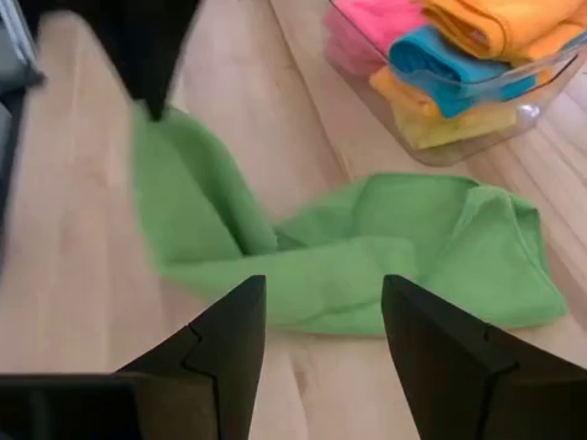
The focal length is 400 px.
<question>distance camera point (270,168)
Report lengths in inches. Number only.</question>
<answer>15.8</answer>
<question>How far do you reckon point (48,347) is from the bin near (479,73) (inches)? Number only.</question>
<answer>15.8</answer>
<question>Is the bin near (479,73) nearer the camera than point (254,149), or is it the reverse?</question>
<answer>bin near (479,73)</answer>
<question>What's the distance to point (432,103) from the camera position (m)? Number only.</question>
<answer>0.330</answer>
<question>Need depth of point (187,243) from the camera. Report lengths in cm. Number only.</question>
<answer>26.6</answer>
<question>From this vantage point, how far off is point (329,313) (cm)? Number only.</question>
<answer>29.9</answer>
